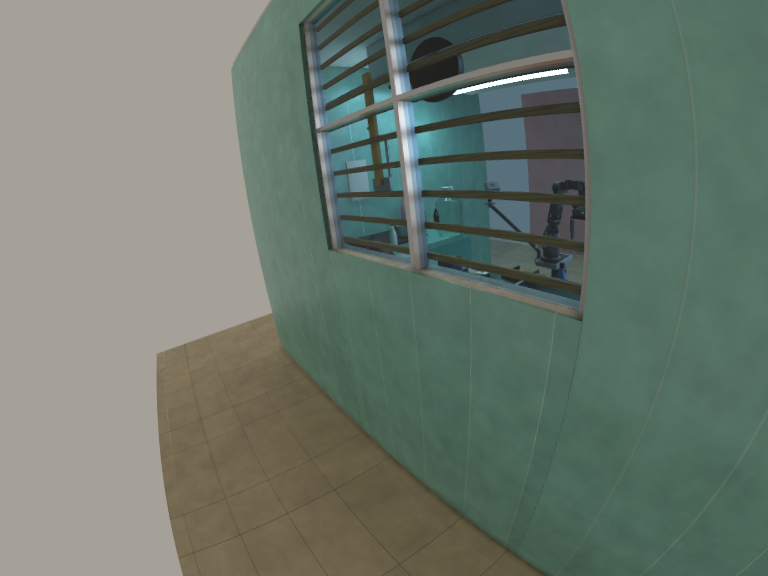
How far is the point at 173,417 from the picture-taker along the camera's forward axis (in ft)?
7.44

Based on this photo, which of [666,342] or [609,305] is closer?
[666,342]

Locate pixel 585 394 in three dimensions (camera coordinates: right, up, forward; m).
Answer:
(0.510, -0.269, 0.709)

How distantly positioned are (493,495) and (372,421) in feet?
3.06

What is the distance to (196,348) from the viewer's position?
3.44 m

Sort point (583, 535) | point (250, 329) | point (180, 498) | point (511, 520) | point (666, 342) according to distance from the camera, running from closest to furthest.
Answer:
1. point (666, 342)
2. point (583, 535)
3. point (511, 520)
4. point (180, 498)
5. point (250, 329)

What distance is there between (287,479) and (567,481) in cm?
155.3

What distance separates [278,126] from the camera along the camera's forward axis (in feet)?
5.83

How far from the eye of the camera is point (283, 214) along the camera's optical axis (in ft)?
6.87

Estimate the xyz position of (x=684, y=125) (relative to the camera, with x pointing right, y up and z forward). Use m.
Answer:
(0.529, 0.286, 0.367)

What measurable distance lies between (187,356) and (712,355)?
4.09 meters

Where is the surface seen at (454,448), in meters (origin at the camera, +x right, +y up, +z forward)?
(0.295, -0.672, 1.267)

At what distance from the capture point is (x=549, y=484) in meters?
0.87

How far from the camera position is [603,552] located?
2.298 feet

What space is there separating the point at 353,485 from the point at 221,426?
3.895ft

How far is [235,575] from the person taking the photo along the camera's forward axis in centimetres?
107.5

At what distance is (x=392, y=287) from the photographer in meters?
1.29

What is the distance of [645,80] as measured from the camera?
0.39 metres

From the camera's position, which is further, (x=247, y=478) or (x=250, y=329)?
(x=250, y=329)

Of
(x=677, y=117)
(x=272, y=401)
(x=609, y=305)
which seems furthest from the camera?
(x=272, y=401)

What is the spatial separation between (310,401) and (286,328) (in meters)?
0.77

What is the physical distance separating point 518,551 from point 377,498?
31.16 inches

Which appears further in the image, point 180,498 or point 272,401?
point 272,401
